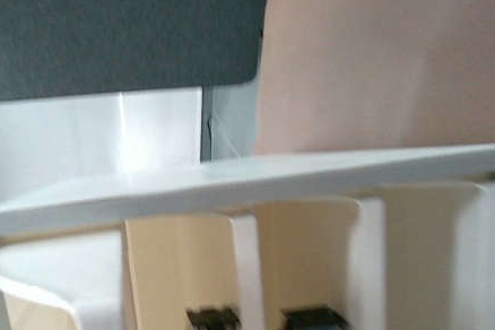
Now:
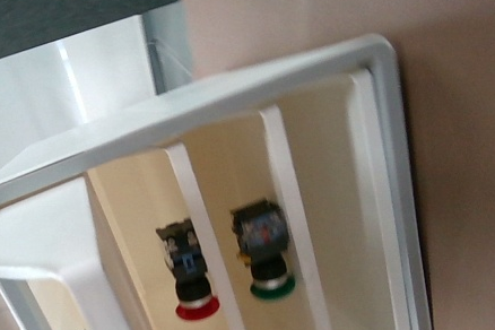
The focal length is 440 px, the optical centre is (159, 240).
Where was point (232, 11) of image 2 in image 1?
[315, 93]
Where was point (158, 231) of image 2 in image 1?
[190, 313]
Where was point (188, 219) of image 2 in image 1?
[230, 308]
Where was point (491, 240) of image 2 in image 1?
out of view
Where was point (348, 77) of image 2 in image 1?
[475, 187]
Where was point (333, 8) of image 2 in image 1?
[454, 105]
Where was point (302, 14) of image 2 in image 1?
[407, 106]
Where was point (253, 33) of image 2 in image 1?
[337, 118]
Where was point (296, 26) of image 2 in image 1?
[396, 119]
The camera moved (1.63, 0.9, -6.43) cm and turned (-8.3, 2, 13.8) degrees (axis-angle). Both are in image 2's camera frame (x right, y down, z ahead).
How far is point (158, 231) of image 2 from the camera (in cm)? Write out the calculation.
In image 1: (190, 313)
Lens distortion: small
Without the rotation = (190, 313) rotated by (8.3, -2, -13.8) degrees = (183, 242)
Disparity in x = 183 - 158 = 25 px
Pixels from centre = 183 - 159 = 24 px
Depth = (focal length × move right - pixels from centre × move ahead) / disparity = (440 × 1.63 - 24 × (-6.43)) / 25 = (717.2 - (-154.32)) / 25 = 871.52 / 25 = 34.9 cm
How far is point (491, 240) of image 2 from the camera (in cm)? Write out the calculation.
In image 1: out of view, so can't triangulate
Estimated depth ≈ 26.7 cm
